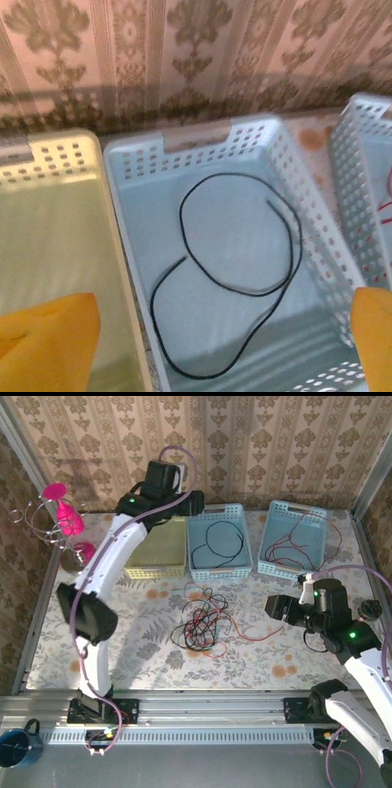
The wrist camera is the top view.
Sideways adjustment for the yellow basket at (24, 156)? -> Left: 8 in.
